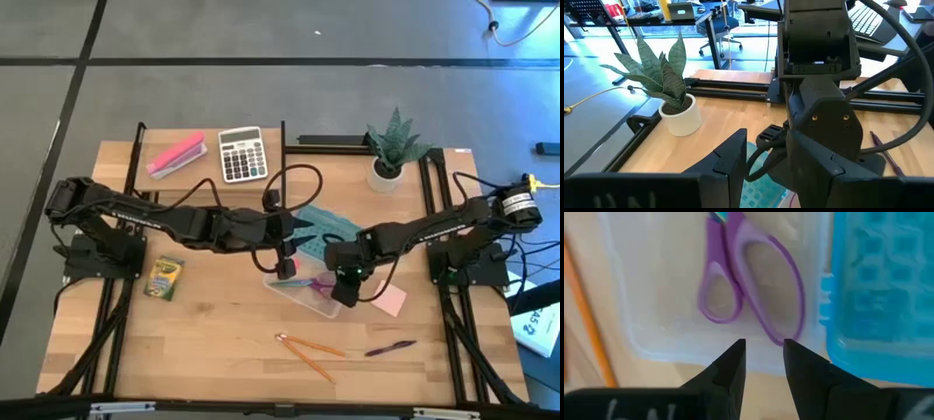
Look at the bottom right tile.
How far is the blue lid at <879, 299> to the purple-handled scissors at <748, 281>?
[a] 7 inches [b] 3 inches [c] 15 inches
[b]

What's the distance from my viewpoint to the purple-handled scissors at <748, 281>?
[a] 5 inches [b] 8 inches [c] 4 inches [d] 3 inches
[a]

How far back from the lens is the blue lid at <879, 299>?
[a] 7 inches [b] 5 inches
[b]

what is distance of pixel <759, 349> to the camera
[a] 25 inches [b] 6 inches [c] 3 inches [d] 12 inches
[b]

